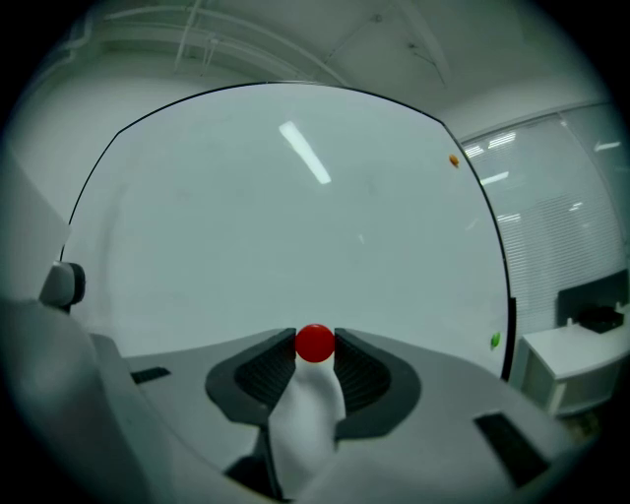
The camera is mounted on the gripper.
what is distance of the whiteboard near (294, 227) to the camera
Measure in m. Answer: 0.159
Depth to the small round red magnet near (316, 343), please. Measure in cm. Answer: 9.9
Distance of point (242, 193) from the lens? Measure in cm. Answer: 16.2
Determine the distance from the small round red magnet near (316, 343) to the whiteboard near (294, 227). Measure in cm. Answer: 11.4
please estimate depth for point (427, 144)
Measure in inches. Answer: 9.6
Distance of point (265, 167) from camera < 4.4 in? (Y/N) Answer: N
